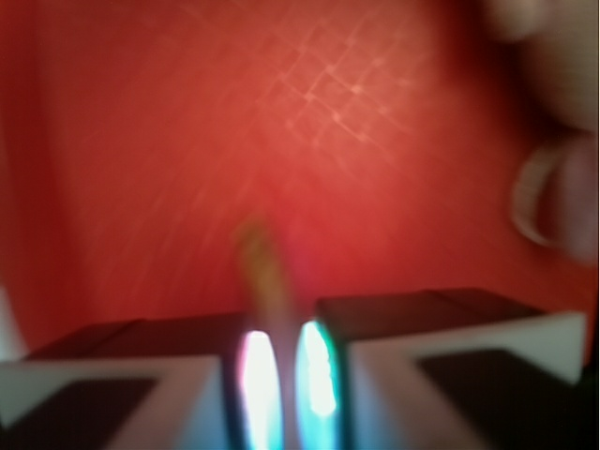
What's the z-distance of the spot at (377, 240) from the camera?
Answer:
It's about 9.2 cm away.
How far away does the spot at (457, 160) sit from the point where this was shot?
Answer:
It's 8.7 cm away.
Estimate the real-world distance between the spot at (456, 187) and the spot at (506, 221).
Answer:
1.9 cm
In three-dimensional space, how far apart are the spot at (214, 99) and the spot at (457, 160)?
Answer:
Looks like 7.3 cm.
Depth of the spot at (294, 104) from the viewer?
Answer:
Maybe 8.8 cm.
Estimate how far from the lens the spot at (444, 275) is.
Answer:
It's roughly 9.2 cm from the lens.
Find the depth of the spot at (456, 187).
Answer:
It's roughly 8.8 cm from the lens.
